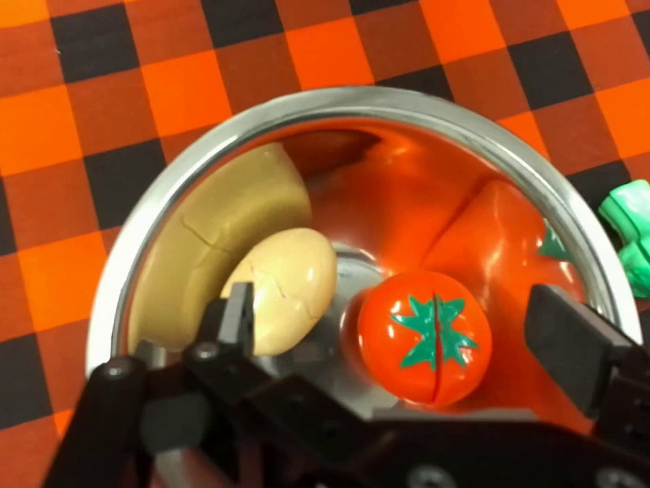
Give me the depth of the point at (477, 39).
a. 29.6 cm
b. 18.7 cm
a.
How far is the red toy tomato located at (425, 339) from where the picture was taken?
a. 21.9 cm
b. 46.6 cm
a.
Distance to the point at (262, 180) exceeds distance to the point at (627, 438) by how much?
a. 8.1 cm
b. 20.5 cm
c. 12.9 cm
c.
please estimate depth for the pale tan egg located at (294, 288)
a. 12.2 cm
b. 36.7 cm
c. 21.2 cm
c.
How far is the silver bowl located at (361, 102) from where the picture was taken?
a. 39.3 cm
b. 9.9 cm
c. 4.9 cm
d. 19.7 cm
d.
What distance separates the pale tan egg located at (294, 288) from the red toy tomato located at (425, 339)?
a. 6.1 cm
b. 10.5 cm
a.
